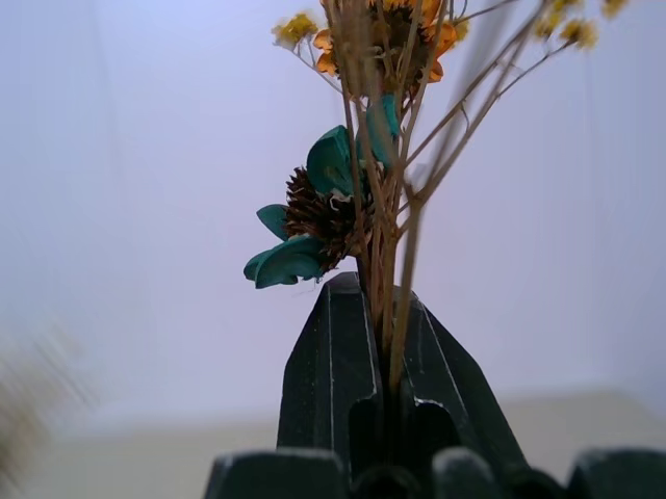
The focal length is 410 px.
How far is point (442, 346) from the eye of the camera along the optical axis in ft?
0.238

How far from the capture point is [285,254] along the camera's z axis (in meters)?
0.097

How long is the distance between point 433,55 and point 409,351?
6.2cm

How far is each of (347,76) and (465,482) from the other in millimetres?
74

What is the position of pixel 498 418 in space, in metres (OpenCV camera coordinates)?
(0.026, 0.026, 0.062)

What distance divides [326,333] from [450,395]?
0.022 meters

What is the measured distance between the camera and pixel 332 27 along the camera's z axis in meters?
0.085

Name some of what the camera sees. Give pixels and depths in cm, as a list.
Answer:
- yellow-orange bouquet [389, 43]: 8.7 cm

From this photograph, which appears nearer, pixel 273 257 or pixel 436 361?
pixel 436 361

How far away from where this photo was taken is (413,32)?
0.279 feet

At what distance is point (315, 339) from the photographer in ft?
0.238

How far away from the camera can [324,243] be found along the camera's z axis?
3.82 inches

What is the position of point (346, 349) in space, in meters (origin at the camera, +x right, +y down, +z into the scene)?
(0.003, 0.017, 0.067)

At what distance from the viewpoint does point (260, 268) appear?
98 mm

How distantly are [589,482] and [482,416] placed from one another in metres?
0.016

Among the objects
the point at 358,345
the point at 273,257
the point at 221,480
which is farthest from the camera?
the point at 273,257

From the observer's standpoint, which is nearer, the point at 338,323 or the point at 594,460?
the point at 594,460

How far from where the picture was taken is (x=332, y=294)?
83mm
